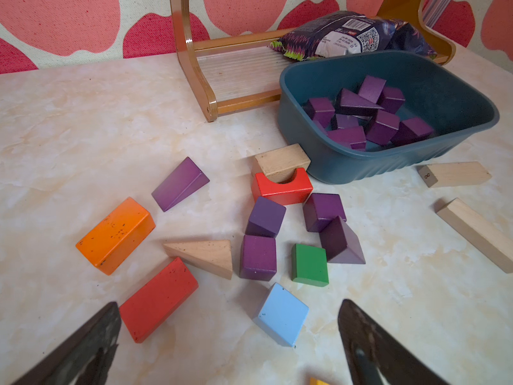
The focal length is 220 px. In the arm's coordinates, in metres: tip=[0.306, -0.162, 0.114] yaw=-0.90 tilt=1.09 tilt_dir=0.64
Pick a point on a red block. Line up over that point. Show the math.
Red block: pixel (157, 299)
Spot straight below the gripper: (220, 329)
Gap right in the image ~ -0.053 m
Gap up in the image ~ 0.019 m
Image right, in the arm's axes = (cos(yaw), sin(yaw)) = (cos(-0.90), sin(-0.90)) = (0.622, -0.783)
Image up, in the arm's axes = (-sin(yaw), cos(yaw)) = (0.783, 0.622)
Move = gap right * image right + gap up * image up = -0.053 * (0.622, -0.783) + 0.019 * (0.783, 0.622) = (-0.018, 0.053) m
Target = tip + move = (0.306, -0.162) + (-0.018, 0.053) = (0.288, -0.109) m
Distance to move = sqrt((-0.018)**2 + 0.053**2) = 0.056 m
Already lined up (within 0.02 m)? 0.056 >= 0.02, so no
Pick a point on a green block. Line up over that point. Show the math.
Green block: pixel (308, 265)
Spot straight below the gripper: (220, 329)
Gap right in the image ~ 0.080 m
Gap up in the image ~ 0.046 m
Image right, in the arm's axes = (cos(yaw), sin(yaw)) = (cos(-0.90), sin(-0.90)) = (0.622, -0.783)
Image up, in the arm's axes = (-sin(yaw), cos(yaw)) = (0.783, 0.622)
Move = gap right * image right + gap up * image up = 0.080 * (0.622, -0.783) + 0.046 * (0.783, 0.622) = (0.086, -0.034) m
Target = tip + move = (0.306, -0.162) + (0.086, -0.034) = (0.392, -0.196) m
Distance to move = sqrt(0.086**2 + (-0.034)**2) = 0.092 m
Already lined up (within 0.02 m)? 0.092 >= 0.02, so no
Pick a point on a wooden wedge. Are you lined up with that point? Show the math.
Wooden wedge: pixel (202, 256)
Spot straight below the gripper: (220, 329)
Gap right in the image ~ -0.017 m
Gap up in the image ~ 0.048 m
Image right, in the arm's axes = (cos(yaw), sin(yaw)) = (cos(-0.90), sin(-0.90)) = (0.622, -0.783)
Image up, in the arm's axes = (-sin(yaw), cos(yaw)) = (0.783, 0.622)
Move = gap right * image right + gap up * image up = -0.017 * (0.622, -0.783) + 0.048 * (0.783, 0.622) = (0.027, 0.043) m
Target = tip + move = (0.306, -0.162) + (0.027, 0.043) = (0.333, -0.119) m
Distance to move = sqrt(0.027**2 + 0.043**2) = 0.051 m
Lined up (within 0.02 m)? 0.051 >= 0.02, so no
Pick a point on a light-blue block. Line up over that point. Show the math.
Light-blue block: pixel (280, 313)
Spot straight below the gripper: (220, 329)
Gap right in the image ~ 0.045 m
Gap up in the image ~ 0.008 m
Image right, in the arm's axes = (cos(yaw), sin(yaw)) = (cos(-0.90), sin(-0.90)) = (0.622, -0.783)
Image up, in the arm's axes = (-sin(yaw), cos(yaw)) = (0.783, 0.622)
Move = gap right * image right + gap up * image up = 0.045 * (0.622, -0.783) + 0.008 * (0.783, 0.622) = (0.034, -0.030) m
Target = tip + move = (0.306, -0.162) + (0.034, -0.030) = (0.340, -0.192) m
Distance to move = sqrt(0.034**2 + (-0.030)**2) = 0.045 m
Already lined up (within 0.02 m)? 0.045 >= 0.02, so no
